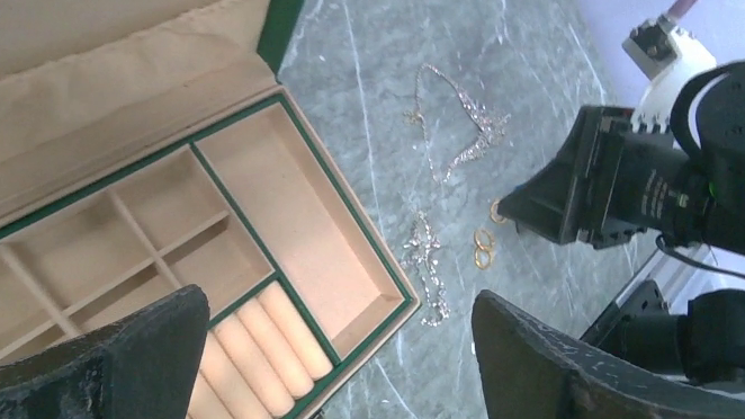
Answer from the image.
Query: Suppose the picture is rotated 180 degrees. Which side of the gripper would the lid located at (59, 64) then be on, left or right?
Result: right
Query: Which side of the image has the lid located at (59, 64) in it, left or right?
Result: left
Query: Suppose the lens faces south horizontally: is the box located at (111, 175) more to the west or east of the image centre?
Result: east
